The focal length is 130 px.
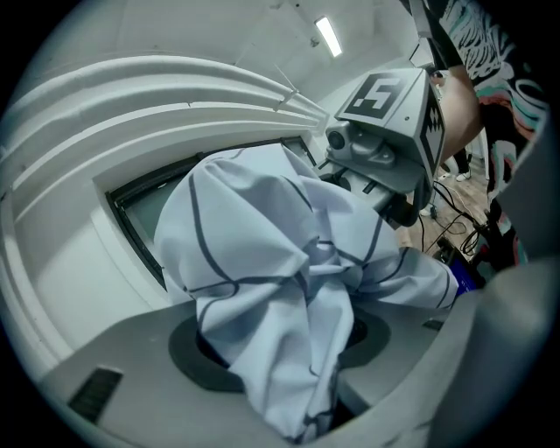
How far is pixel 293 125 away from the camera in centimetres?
227.1

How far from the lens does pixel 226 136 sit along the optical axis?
113.5 cm

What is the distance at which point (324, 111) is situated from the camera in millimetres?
2525

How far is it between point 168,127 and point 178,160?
0.315 m

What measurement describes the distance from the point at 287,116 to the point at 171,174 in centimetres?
205.7

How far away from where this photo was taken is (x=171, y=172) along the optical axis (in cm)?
91.3

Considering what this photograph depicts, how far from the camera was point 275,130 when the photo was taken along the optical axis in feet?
5.812

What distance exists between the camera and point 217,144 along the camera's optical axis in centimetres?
120.3

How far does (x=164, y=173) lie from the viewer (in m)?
0.872

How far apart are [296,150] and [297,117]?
26.95 inches

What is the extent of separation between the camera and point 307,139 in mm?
2953

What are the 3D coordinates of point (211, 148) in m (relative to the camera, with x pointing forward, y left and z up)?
(1.187, 0.695, 0.755)

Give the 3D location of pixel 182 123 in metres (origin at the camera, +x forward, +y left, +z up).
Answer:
(0.800, 0.791, 0.804)

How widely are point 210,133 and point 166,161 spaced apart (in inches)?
17.58

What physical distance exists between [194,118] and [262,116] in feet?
3.244

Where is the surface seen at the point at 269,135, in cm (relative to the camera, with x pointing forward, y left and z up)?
(180.7, 14.1, 130.9)

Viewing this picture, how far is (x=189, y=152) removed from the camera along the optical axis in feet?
3.240
